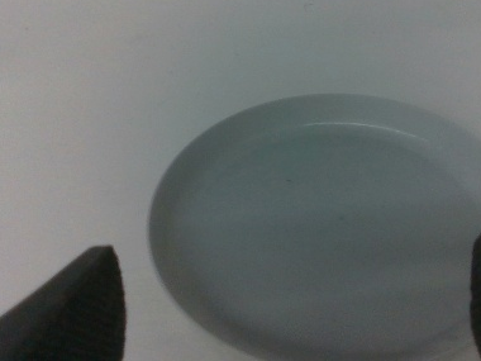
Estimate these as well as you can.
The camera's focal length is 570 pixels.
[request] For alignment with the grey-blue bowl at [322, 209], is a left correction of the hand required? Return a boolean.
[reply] False
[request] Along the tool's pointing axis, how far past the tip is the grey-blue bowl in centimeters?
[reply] 17.7
